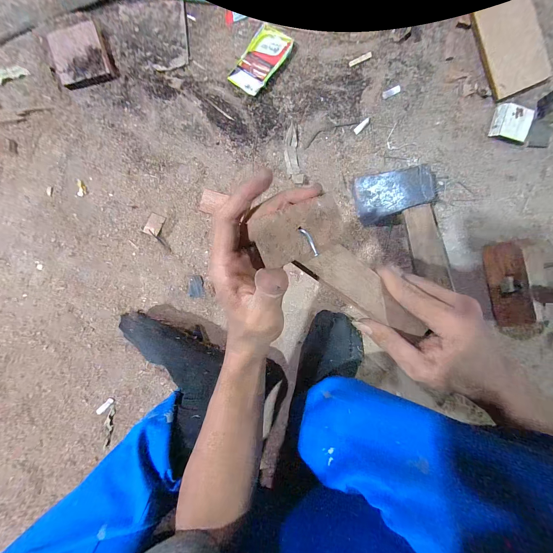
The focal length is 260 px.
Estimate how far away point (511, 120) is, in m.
0.42
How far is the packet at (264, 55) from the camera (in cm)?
41.3
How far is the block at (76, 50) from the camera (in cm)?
40.9
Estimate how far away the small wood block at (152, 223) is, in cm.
42.4
